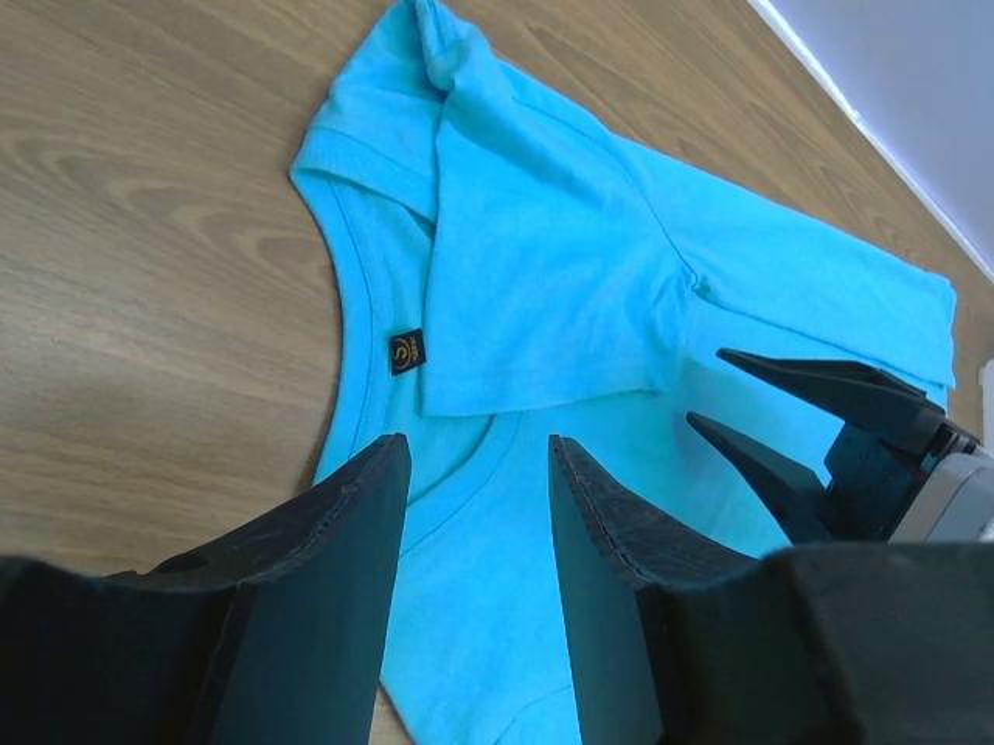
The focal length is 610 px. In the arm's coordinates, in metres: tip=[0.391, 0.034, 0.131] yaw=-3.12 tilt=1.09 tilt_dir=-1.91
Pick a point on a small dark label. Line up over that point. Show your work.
Small dark label: pixel (409, 356)
Spot straight below the gripper: (325, 444)
Offset right in the picture ≈ 0.034 m
Offset up in the picture ≈ 0.037 m
Picture right, in the arm's axes = (cos(yaw), sin(yaw)) = (cos(-3.12), sin(-3.12)) = (-1.000, -0.022)
Picture up, in the arm's axes = (-sin(yaw), cos(yaw)) = (0.022, -1.000)
Move = offset right × picture right + offset up × picture up = 0.034 × (-1.000, -0.022) + 0.037 × (0.022, -1.000) = (-0.033, -0.038) m
New position = tip + move = (0.391, 0.034) + (-0.033, -0.038) = (0.358, -0.004) m
Distance to move = √((-0.033)² + (-0.038)²) = 0.050 m
Lined up before the move (within 0.02 m)? 0.050 ≥ 0.02, so no
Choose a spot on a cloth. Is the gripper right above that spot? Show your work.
Cloth: pixel (575, 270)
Spot straight below the gripper: (325, 444)
Offset right in the picture ≈ 0.127 m
Offset up in the picture ≈ 0.089 m
Picture right, in the arm's axes = (cos(yaw), sin(yaw)) = (cos(-3.12), sin(-3.12)) = (-1.000, -0.022)
Picture up, in the arm's axes = (-sin(yaw), cos(yaw)) = (0.022, -1.000)
Move = offset right × picture right + offset up × picture up = 0.127 × (-1.000, -0.022) + 0.089 × (0.022, -1.000) = (-0.125, -0.092) m
New position = tip + move = (0.391, 0.034) + (-0.125, -0.092) = (0.266, -0.058) m
Distance to move = √((-0.125)² + (-0.092)²) = 0.155 m
Lined up (within 0.02 m)? 0.155 ≥ 0.02, so no
